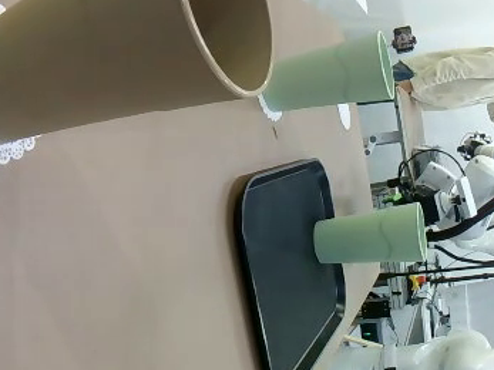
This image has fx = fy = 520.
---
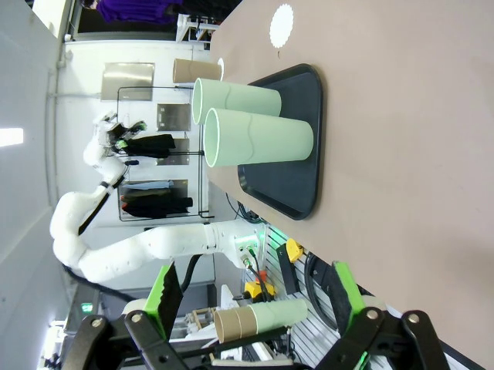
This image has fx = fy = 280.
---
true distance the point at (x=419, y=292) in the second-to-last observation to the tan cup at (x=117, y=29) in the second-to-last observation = 110.5 inches.
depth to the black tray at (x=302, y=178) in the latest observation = 18.4 inches.
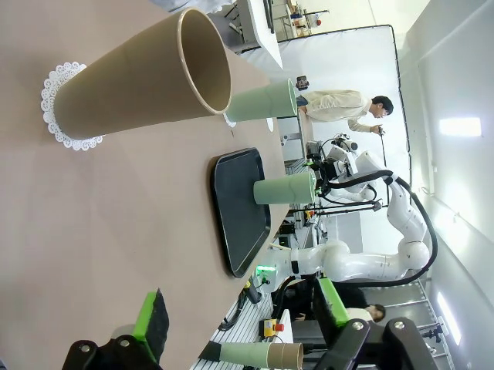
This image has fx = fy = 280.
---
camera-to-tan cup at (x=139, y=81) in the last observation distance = 6.9 inches.
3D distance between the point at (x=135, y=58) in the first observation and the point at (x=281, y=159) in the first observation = 20.2 inches.
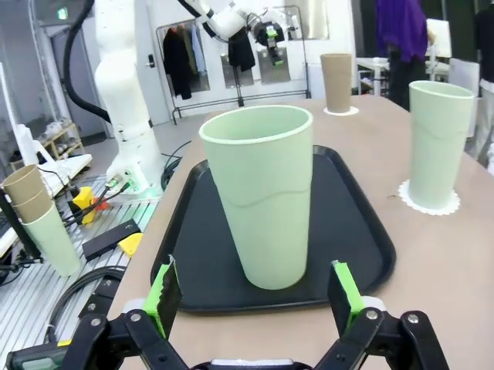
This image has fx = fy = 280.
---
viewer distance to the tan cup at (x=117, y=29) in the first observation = 7.2 inches.
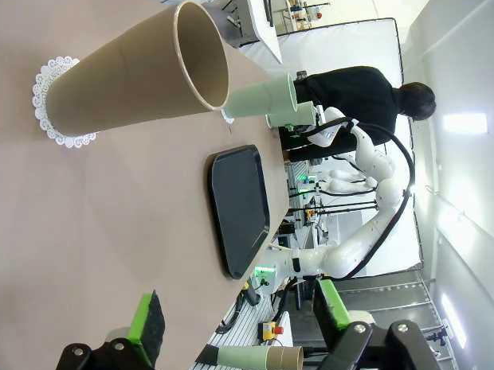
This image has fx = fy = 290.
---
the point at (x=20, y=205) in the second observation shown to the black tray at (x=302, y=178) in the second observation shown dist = 130.9 inches.
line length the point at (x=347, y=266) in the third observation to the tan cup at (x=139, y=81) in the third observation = 39.2 inches.
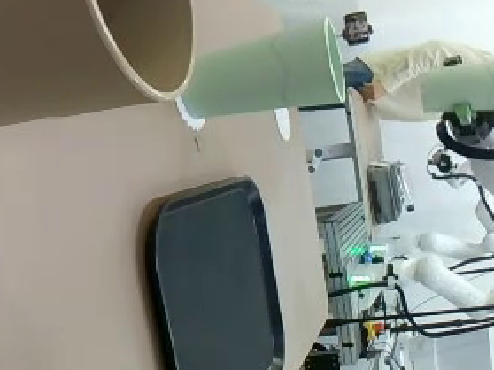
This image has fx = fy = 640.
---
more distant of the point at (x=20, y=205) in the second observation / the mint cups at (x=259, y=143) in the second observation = The point at (x=20, y=205) in the second observation.
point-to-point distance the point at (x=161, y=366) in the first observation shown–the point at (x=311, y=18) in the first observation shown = 29.4 inches.
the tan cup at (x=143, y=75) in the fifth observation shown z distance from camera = 6.8 inches.
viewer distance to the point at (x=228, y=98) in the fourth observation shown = 150.9 inches.
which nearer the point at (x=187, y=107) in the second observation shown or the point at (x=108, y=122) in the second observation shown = The point at (x=108, y=122) in the second observation shown.
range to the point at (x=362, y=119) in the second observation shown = 13.0 inches.
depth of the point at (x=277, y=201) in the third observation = 29.5 inches.
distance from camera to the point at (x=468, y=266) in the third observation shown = 88.0 inches.
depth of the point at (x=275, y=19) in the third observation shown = 148.6 inches.
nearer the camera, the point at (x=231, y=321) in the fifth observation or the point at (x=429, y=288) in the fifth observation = The point at (x=231, y=321) in the fifth observation.
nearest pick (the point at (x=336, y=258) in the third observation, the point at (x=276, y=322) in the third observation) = The point at (x=336, y=258) in the third observation.
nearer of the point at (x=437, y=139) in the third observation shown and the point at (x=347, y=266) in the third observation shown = The point at (x=347, y=266) in the third observation shown.
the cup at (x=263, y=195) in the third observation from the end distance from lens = 7.7 inches.
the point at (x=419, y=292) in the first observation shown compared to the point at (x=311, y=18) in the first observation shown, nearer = The point at (x=311, y=18) in the first observation shown.
